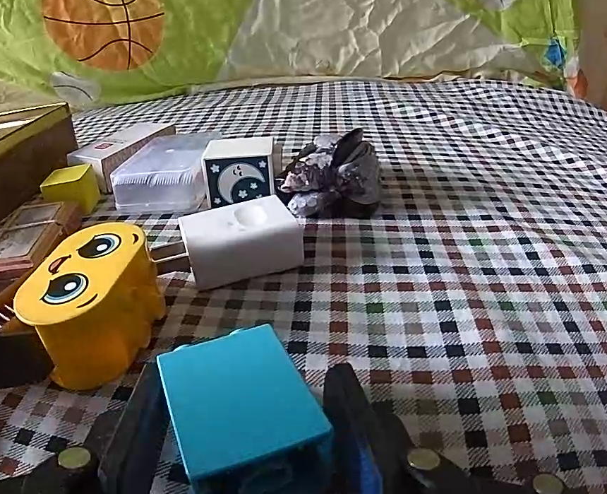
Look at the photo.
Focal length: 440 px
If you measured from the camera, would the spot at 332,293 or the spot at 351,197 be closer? the spot at 332,293
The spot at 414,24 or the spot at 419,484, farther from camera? the spot at 414,24
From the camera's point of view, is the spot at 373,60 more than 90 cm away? no
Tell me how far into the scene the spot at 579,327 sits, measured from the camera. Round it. 15 cm
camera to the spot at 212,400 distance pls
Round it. 9 cm
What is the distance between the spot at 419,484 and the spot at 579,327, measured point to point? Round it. 12 cm
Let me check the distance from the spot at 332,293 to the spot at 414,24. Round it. 43 cm
